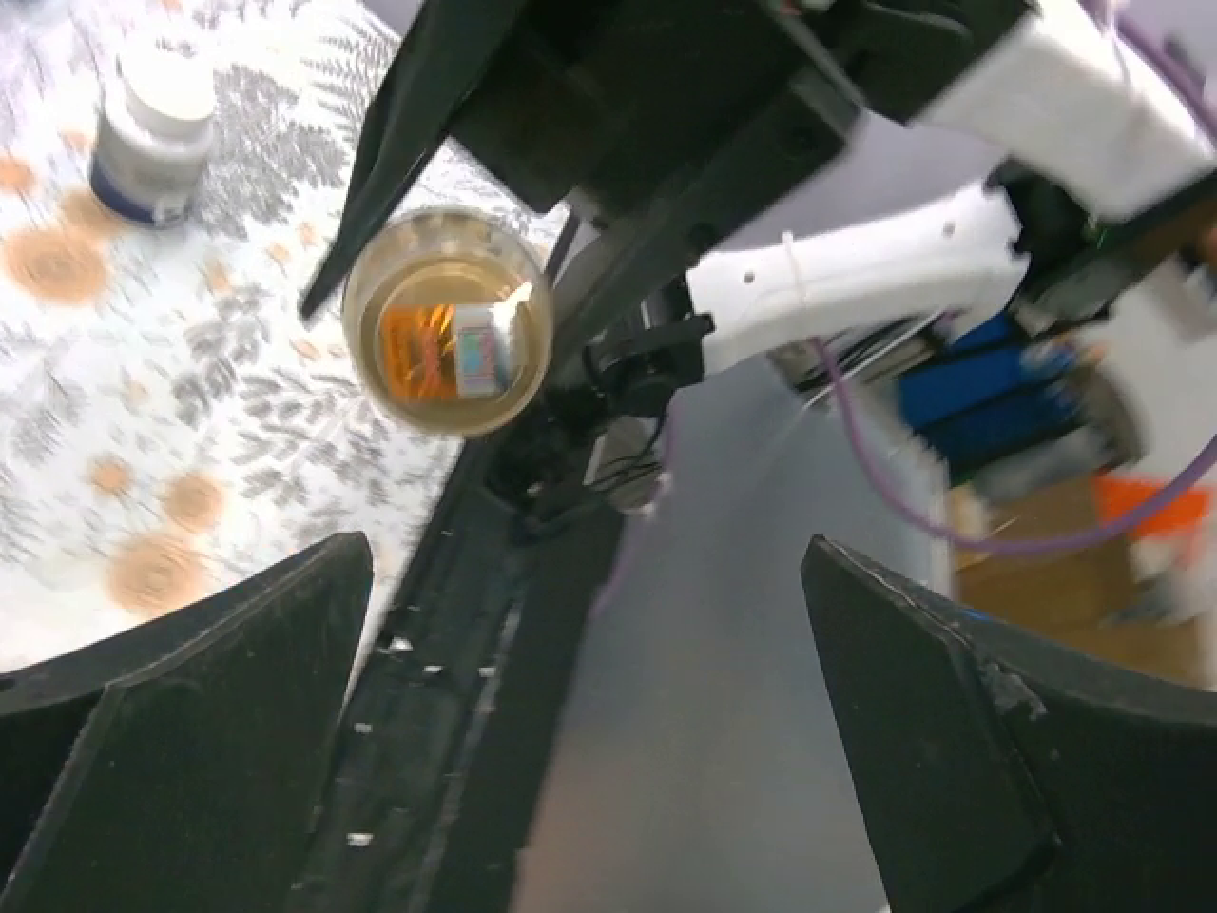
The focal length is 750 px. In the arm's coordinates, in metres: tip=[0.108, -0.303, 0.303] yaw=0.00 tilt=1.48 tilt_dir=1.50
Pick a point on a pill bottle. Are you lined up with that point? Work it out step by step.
Pill bottle: at (158, 105)
Spot straight below the gripper: (219, 771)
Offset right in the image ≈ -0.127 m
Offset up in the image ≈ 0.270 m
Image right, in the arm's axes = (cos(yaw), sin(yaw)) = (cos(0.00), sin(0.00)) = (1.000, 0.000)
Image up, in the arm's axes = (-sin(yaw), cos(yaw)) = (0.000, 1.000)
Move = offset right × image right + offset up × image up = -0.127 × (1.000, 0.000) + 0.270 × (0.000, 1.000) = (-0.127, 0.270) m
Goal = tip + move = (0.108, -0.303) + (-0.127, 0.270) = (-0.019, -0.033) m
Distance to move = √((-0.127)² + 0.270²) = 0.298 m
Lined up (within 0.02 m)? 0.298 ≥ 0.02, so no
